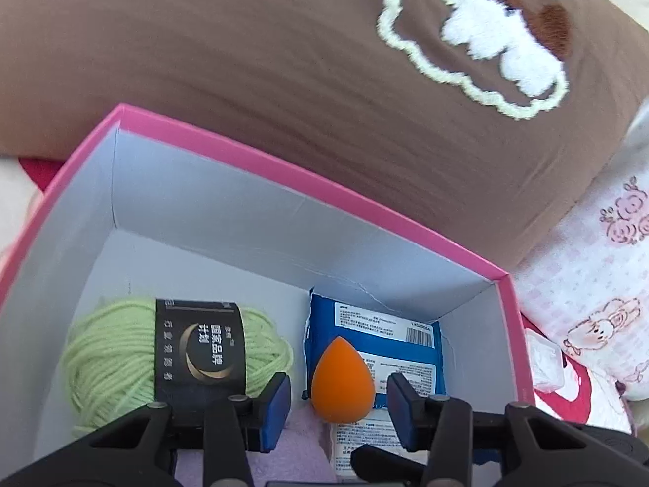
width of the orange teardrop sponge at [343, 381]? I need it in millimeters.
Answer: 36
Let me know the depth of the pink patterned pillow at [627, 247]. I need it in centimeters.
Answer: 33.2
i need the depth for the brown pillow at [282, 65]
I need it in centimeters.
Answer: 20.1
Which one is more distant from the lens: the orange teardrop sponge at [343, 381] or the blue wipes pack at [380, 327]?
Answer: blue wipes pack
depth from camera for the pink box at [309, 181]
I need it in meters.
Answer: 0.199
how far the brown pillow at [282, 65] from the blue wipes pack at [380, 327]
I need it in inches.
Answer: 8.0
